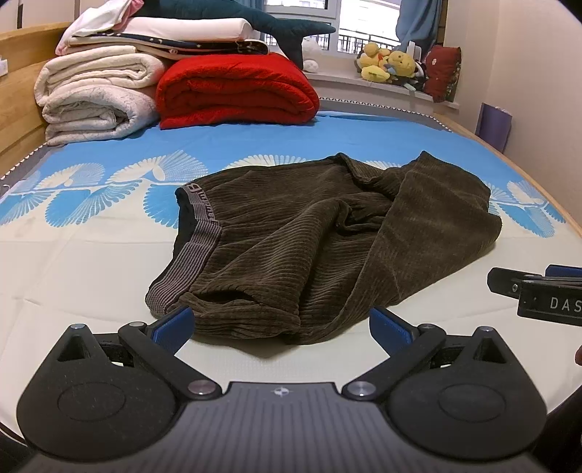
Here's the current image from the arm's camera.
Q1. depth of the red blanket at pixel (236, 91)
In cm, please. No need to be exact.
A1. Roughly 81cm from the viewpoint.

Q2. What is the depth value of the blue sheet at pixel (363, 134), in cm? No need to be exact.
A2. The depth is 90cm.

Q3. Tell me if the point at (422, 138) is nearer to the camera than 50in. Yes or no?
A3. Yes.

